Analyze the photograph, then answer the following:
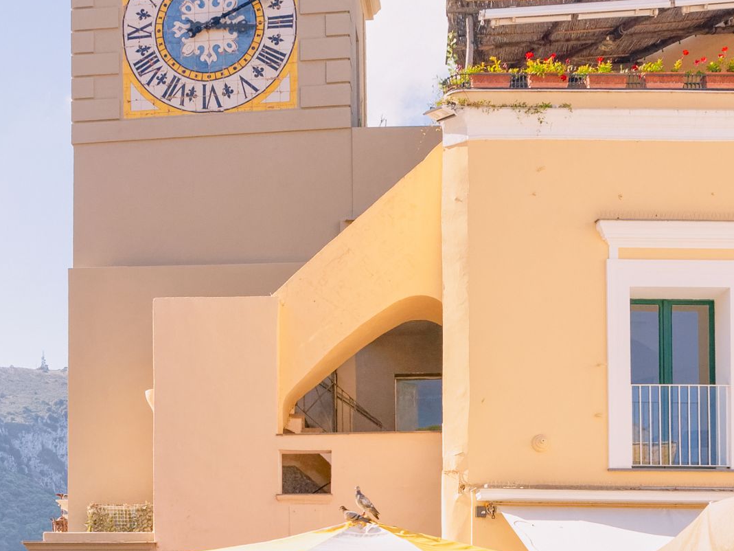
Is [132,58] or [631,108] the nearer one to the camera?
[631,108]

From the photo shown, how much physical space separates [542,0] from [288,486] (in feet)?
22.3

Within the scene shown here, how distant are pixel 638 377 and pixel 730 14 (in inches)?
223

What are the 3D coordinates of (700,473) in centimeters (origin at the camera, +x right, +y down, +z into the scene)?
(336, 201, 1745)

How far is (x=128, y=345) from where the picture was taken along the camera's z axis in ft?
77.3

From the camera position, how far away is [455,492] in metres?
17.8

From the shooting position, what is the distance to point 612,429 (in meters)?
17.5

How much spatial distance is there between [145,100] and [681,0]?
8.18 metres

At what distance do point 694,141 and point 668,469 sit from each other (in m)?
3.41

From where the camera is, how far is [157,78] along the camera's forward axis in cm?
2459

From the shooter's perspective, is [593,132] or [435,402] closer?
[593,132]

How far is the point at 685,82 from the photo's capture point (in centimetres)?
1811

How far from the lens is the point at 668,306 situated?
719 inches

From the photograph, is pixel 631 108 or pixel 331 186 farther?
pixel 331 186

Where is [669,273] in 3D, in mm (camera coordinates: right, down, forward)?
(3098, -6, 17862)

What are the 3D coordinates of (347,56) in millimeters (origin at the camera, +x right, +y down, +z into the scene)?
(-297, -3150, 24687)

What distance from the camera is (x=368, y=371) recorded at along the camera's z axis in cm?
2334

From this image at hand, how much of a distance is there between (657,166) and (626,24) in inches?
143

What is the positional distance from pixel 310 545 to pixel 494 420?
569cm

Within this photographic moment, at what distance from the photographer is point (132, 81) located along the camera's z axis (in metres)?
24.6

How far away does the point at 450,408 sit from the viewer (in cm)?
1800
